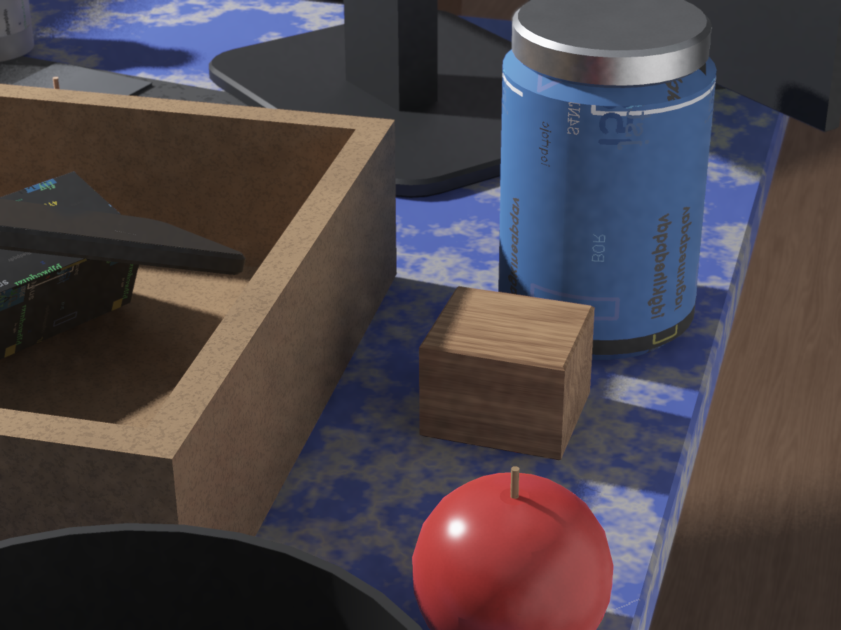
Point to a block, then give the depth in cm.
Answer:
(506, 372), 59.2 cm

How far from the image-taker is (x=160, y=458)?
18.67 inches

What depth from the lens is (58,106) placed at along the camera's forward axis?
2.341ft

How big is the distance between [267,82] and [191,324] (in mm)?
262

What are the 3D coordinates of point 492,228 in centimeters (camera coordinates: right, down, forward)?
(3.4, -4.1, 77.2)

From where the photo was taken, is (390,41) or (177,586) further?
(390,41)

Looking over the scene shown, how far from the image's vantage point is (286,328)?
57.1 cm

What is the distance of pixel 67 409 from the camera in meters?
0.628

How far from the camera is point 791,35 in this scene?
2.127 feet

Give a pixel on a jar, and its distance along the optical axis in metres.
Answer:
(607, 163), 0.617 metres

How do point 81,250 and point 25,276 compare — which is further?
point 25,276

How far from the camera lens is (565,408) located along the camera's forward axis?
1.954 feet

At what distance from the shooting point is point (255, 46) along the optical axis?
3.148ft

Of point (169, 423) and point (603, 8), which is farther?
point (603, 8)

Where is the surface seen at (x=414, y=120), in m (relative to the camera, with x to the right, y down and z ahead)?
(-0.003, -0.104, 0.862)

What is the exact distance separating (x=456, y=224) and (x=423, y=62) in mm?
131

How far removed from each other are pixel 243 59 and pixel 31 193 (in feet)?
0.963

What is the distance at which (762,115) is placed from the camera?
35.02 inches

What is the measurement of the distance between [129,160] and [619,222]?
22.8cm
